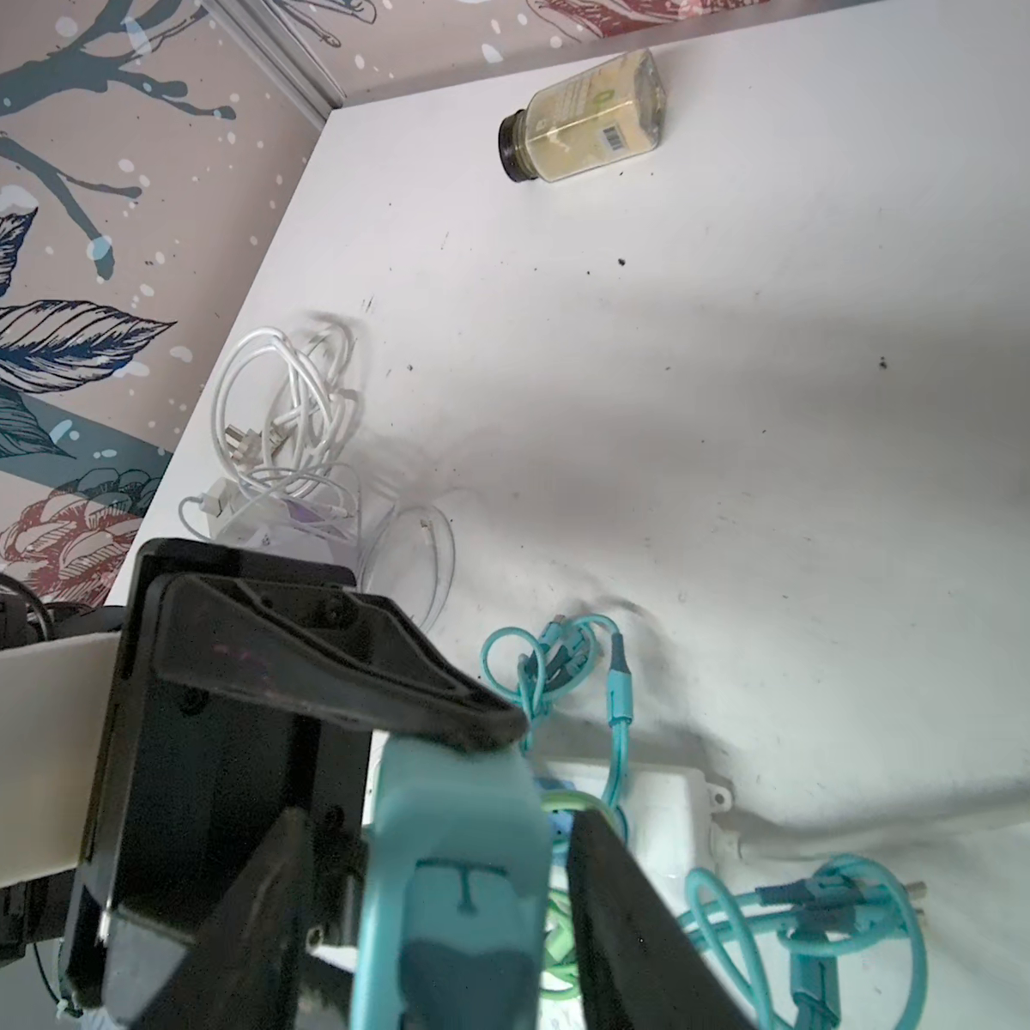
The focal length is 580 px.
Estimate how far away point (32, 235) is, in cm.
59.0
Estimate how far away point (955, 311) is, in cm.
25.7
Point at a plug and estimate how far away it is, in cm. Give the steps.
Pixel: (457, 857)
Opposite edges: (366, 881), (546, 898)
Span in the image = √((546 - 366)² + (898 - 881)²) = 181 px
True span ≈ 2.5 cm
Depth = focal length · true span / span in the image = 580 · 2.5 / 181 = 8.0 cm
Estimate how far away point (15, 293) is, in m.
0.595
